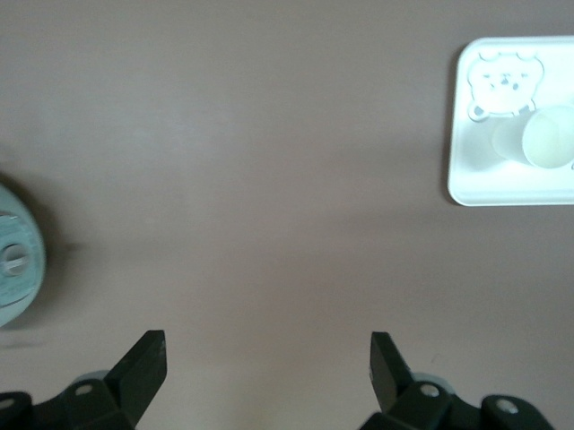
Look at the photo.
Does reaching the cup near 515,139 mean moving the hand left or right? right
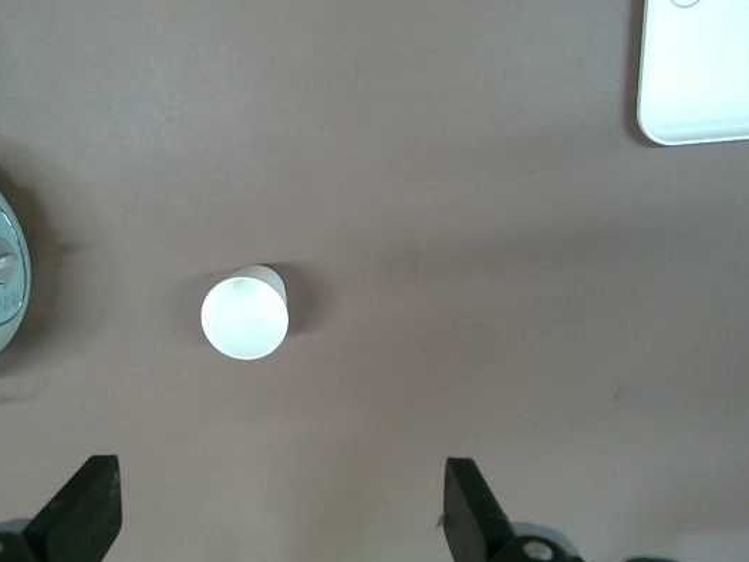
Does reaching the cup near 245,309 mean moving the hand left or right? left
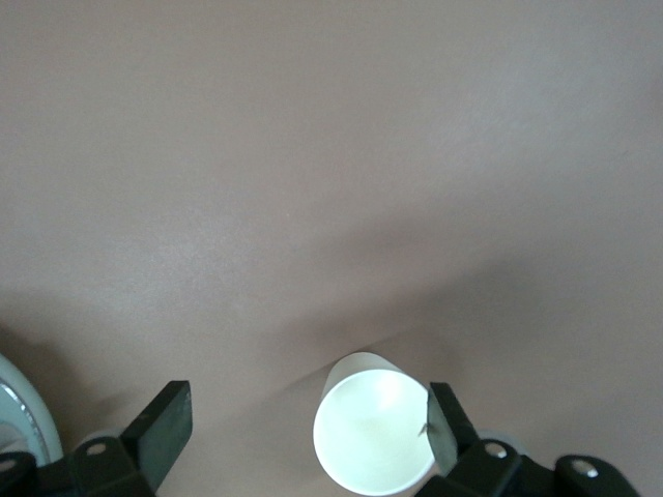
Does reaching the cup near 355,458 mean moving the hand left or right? right
